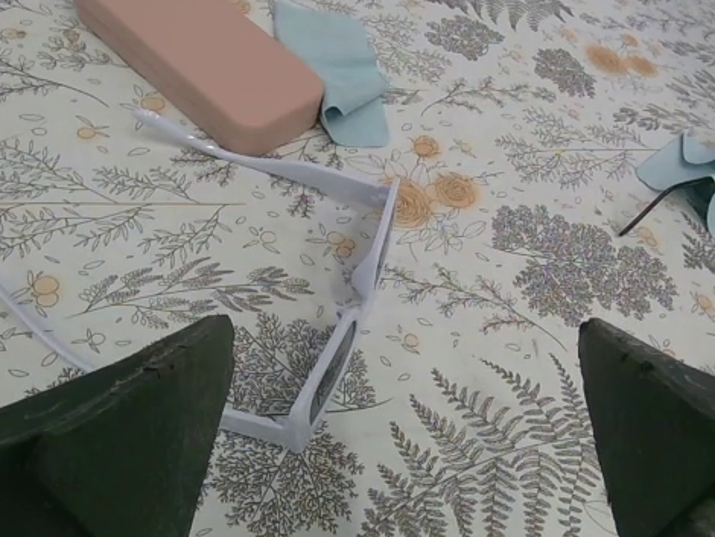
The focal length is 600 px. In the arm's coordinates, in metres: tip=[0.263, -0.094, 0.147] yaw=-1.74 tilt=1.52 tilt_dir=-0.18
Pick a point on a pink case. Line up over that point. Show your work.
Pink case: pixel (247, 90)
Where the gripper would land: (313, 485)
Offset right in the image ≈ -0.066 m
Offset up in the image ≈ 0.202 m
Image right, in the arm's axes = (cos(yaw), sin(yaw)) = (cos(-1.74), sin(-1.74)) = (-0.168, -0.986)
Image up, in the arm's axes = (-sin(yaw), cos(yaw)) = (0.986, -0.168)
Move = offset right × image right + offset up × image up = -0.066 × (-0.168, -0.986) + 0.202 × (0.986, -0.168) = (0.210, 0.031) m
Goal = tip + move = (0.263, -0.094) + (0.210, 0.031) = (0.473, -0.063) m
Length of the move = √(0.210² + 0.031²) = 0.212 m
Lined up to begin with (within 0.02 m)? 0.212 ≥ 0.02, so no
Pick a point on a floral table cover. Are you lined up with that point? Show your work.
Floral table cover: pixel (446, 492)
Where the gripper would land: (313, 485)
Offset right in the image ≈ 0.061 m
Offset up in the image ≈ 0.003 m
Image right, in the arm's axes = (cos(yaw), sin(yaw)) = (cos(-1.74), sin(-1.74)) = (-0.168, -0.986)
Image up, in the arm's axes = (-sin(yaw), cos(yaw)) = (0.986, -0.168)
Move = offset right × image right + offset up × image up = 0.061 × (-0.168, -0.986) + 0.003 × (0.986, -0.168) = (-0.007, -0.061) m
Goal = tip + move = (0.263, -0.094) + (-0.007, -0.061) = (0.256, -0.155) m
Length of the move = √((-0.007)² + (-0.061)²) = 0.061 m
Lined up (within 0.02 m)? 0.061 ≥ 0.02, so no
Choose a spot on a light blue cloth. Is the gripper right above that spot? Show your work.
Light blue cloth: pixel (327, 40)
Where the gripper would land: (313, 485)
Offset right in the image ≈ -0.025 m (as if seen from straight overhead; perspective puts the point's pixel right of the landing spot)
Offset up in the image ≈ 0.306 m
Image right, in the arm's axes = (cos(yaw), sin(yaw)) = (cos(-1.74), sin(-1.74)) = (-0.168, -0.986)
Image up, in the arm's axes = (-sin(yaw), cos(yaw)) = (0.986, -0.168)
Move = offset right × image right + offset up × image up = -0.025 × (-0.168, -0.986) + 0.306 × (0.986, -0.168) = (0.306, -0.027) m
Goal = tip + move = (0.263, -0.094) + (0.306, -0.027) = (0.569, -0.121) m
Length of the move = √(0.306² + (-0.027)²) = 0.307 m
Lined up (within 0.02 m)? 0.307 ≥ 0.02, so no
